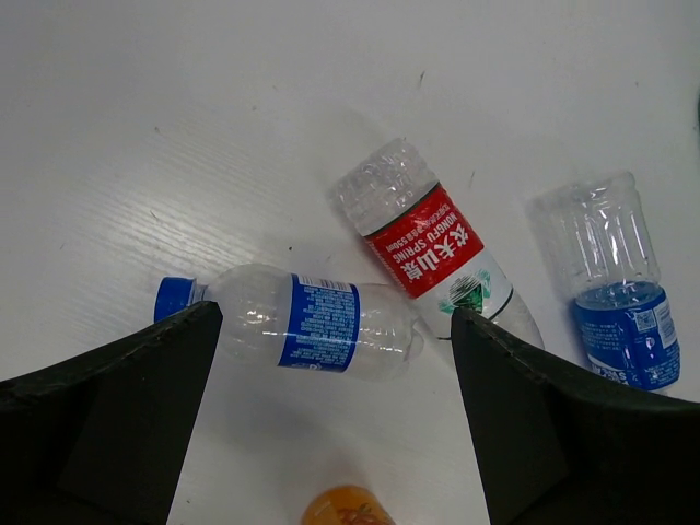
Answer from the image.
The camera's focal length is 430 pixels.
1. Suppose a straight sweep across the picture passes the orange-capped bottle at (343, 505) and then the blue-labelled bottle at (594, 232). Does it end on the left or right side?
Right.
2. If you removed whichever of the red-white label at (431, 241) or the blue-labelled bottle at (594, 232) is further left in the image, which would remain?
The blue-labelled bottle.
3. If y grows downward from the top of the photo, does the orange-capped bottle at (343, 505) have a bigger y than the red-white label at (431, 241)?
Yes.
